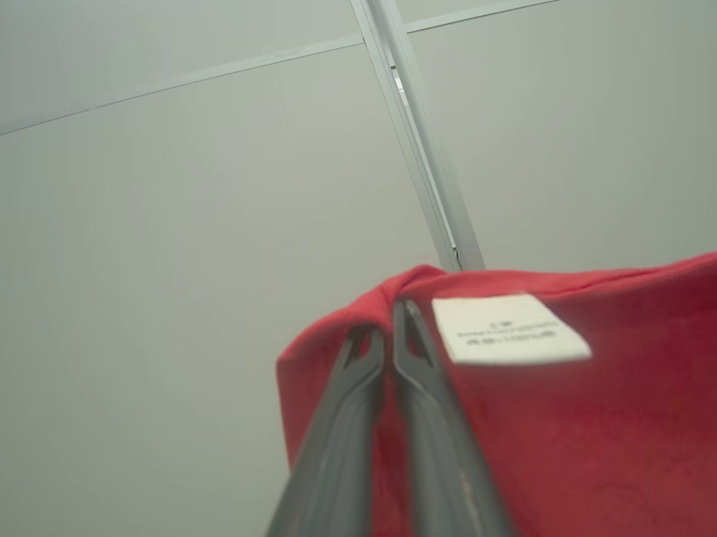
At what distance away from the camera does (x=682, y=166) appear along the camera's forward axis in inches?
25.09

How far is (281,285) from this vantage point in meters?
0.57

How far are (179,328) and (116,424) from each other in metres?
0.15

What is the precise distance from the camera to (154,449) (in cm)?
55.2

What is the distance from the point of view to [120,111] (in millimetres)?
573

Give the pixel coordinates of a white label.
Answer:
(510, 328)

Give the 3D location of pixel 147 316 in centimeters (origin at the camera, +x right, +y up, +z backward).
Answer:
(-29.3, -6.7, -56.1)

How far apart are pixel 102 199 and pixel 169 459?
37.5 cm

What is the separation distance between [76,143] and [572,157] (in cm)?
78.2

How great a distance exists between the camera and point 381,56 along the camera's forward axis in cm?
59.7

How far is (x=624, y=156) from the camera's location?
636 mm

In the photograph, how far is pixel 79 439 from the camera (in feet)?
1.79

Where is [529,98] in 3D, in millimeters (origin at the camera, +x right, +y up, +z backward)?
(296, 295, -632)

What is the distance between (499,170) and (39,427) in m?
0.78

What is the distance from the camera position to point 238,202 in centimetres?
57.6
